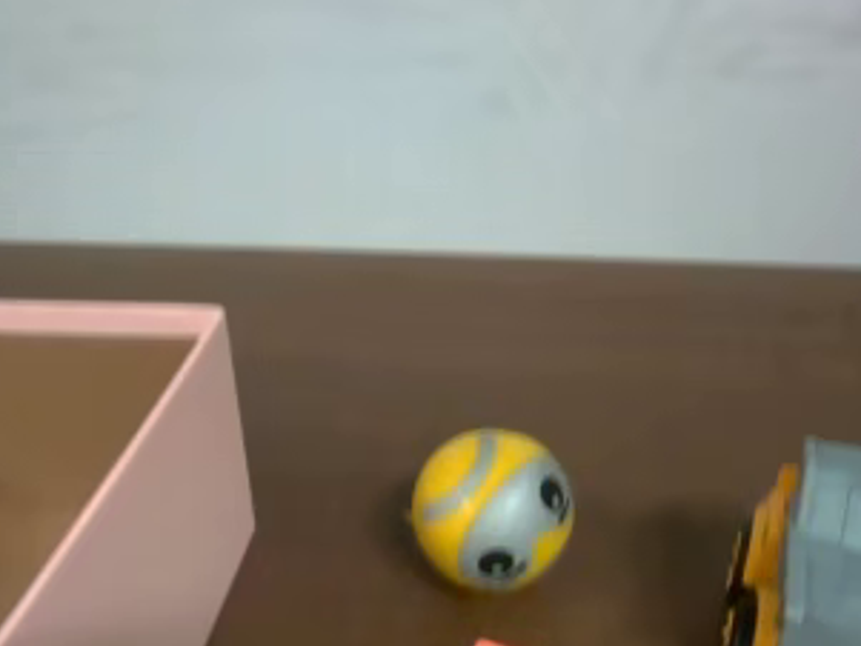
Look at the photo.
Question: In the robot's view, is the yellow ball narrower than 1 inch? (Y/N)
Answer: N.

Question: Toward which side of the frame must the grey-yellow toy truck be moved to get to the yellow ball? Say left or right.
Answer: Left.

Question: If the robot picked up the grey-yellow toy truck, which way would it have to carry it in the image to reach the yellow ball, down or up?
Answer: Up.

